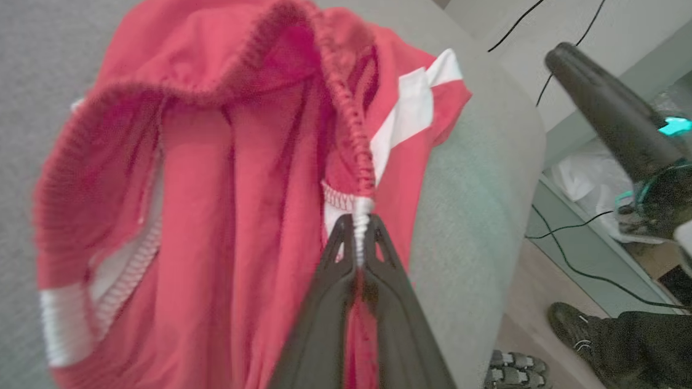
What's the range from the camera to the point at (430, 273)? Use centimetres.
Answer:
18.9 cm.
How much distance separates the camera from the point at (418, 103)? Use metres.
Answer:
0.184 m.
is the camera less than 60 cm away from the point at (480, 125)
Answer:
Yep.
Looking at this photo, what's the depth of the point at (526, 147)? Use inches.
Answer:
14.2 in.
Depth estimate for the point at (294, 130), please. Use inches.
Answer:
5.4 in.
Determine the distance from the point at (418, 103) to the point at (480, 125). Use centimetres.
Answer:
17.7 cm.
